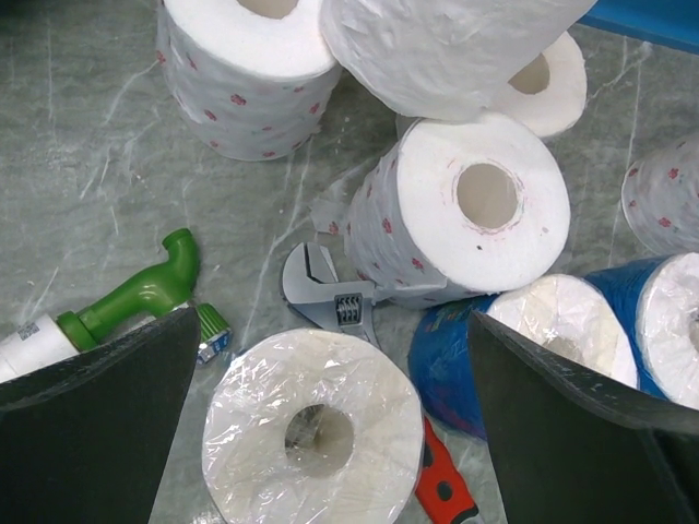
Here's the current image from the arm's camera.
Prompt: Check whether the pink-dotted roll at (250, 68) lies right of the TCP. Return a boolean.
Response: False

Prompt: Robot hand: nearer to the plastic-wrapped roll at (687, 306) or to the green pipe fitting?
Response: The green pipe fitting

Prompt: Still short of the pink-dotted roll at (250, 68) after the jaws advance 20 centimeters straight ahead? Return a boolean.
Response: False

